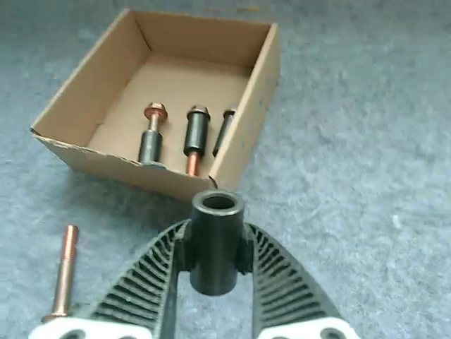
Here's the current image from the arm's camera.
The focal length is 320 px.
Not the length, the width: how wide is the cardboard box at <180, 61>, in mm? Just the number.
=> 162
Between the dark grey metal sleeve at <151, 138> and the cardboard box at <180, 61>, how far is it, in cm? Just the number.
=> 11.1
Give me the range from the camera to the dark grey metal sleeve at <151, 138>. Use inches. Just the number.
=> 10.4
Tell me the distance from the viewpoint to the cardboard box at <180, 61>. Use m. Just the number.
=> 0.332
